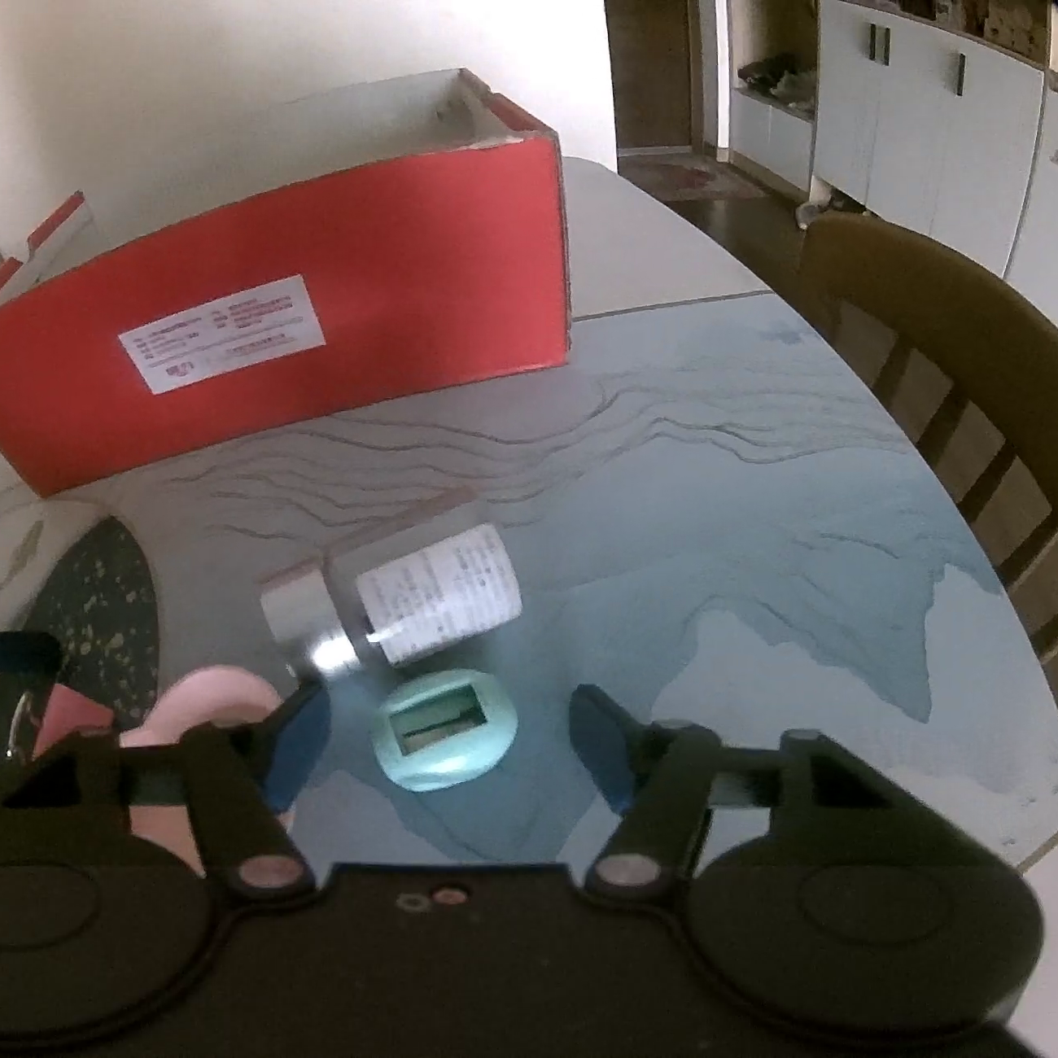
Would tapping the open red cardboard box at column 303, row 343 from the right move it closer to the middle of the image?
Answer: no
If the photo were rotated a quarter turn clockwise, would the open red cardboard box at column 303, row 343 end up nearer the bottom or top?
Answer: top
